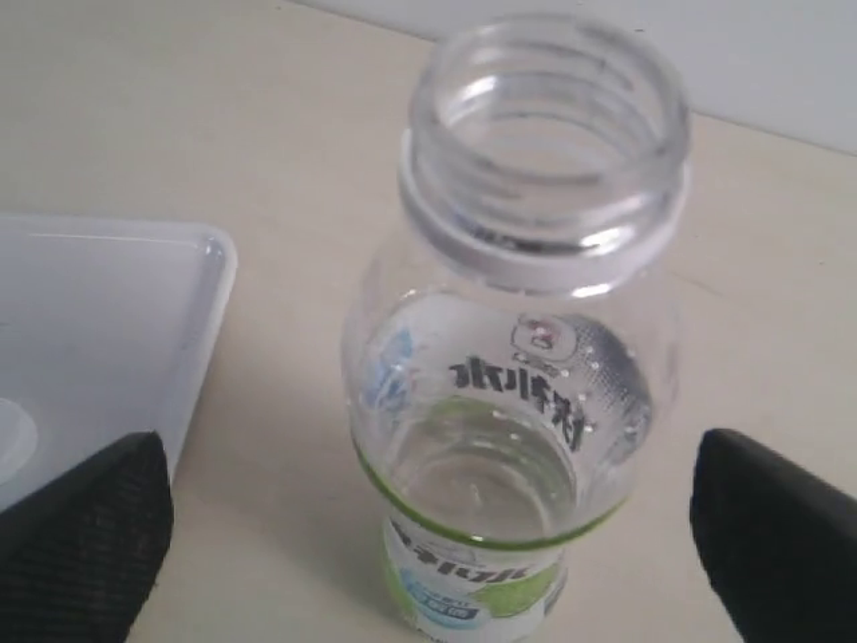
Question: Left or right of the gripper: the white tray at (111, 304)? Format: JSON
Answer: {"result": "left"}

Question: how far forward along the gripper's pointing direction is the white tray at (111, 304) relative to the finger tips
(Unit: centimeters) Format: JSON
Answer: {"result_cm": 23.0}

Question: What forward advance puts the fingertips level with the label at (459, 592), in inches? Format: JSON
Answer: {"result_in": 2.0}

